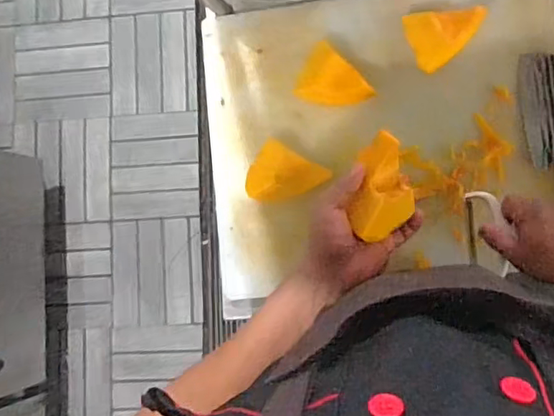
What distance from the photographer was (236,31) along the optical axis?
2.662 ft

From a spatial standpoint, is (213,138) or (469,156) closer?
(469,156)

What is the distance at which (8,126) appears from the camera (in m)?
1.875

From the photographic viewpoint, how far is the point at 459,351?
0.330m

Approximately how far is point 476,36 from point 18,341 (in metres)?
1.341

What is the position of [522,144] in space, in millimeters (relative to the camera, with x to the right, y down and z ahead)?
(322, -83, 698)

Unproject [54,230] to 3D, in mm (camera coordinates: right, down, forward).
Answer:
(-614, 61, 1766)

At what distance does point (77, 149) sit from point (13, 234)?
34.4 centimetres

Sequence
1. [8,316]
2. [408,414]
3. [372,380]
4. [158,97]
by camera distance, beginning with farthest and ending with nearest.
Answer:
1. [158,97]
2. [8,316]
3. [372,380]
4. [408,414]

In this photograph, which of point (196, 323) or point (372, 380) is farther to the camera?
point (196, 323)

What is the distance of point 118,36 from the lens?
1.784 m

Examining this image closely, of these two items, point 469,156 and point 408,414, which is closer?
point 408,414

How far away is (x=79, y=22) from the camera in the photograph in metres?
1.842

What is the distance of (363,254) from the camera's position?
0.583 metres

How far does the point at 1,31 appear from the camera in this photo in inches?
74.47

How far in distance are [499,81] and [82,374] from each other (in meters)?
1.484

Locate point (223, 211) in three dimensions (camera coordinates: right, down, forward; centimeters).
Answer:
(-6.8, 0.4, 81.4)

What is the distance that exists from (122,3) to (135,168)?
49.1 centimetres

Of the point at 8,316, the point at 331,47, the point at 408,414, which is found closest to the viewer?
the point at 408,414

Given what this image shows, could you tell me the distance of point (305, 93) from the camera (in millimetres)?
730

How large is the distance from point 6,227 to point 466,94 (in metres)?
1.209

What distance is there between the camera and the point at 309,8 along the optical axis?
2.595ft

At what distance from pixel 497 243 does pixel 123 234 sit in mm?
1315
